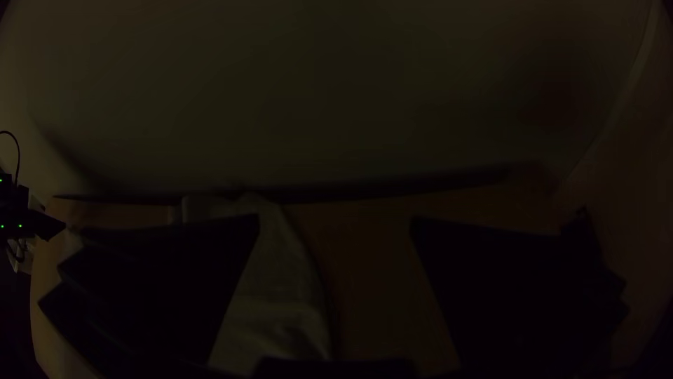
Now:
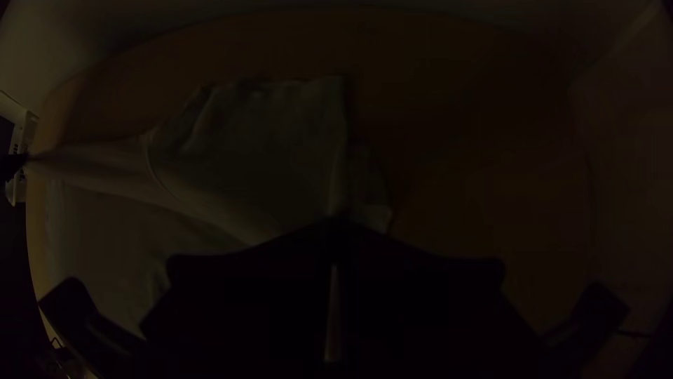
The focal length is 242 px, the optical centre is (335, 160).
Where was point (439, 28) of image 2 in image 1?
[415, 214]
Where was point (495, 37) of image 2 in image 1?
[478, 200]
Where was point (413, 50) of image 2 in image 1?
[384, 255]
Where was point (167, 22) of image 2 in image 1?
[152, 187]
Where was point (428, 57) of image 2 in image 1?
[400, 259]
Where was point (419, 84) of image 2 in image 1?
[388, 295]
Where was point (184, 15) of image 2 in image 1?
[166, 186]
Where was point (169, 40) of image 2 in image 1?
[154, 213]
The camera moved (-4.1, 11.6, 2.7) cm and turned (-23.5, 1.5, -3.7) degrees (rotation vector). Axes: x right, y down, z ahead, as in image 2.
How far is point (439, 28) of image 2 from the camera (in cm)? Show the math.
Same point in image 1: (415, 214)
Lens distortion: too large to triangulate
Depth ≈ 23.8 cm
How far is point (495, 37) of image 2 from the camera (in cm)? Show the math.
Same point in image 1: (478, 200)
Lens distortion: too large to triangulate
Depth ≈ 23.8 cm
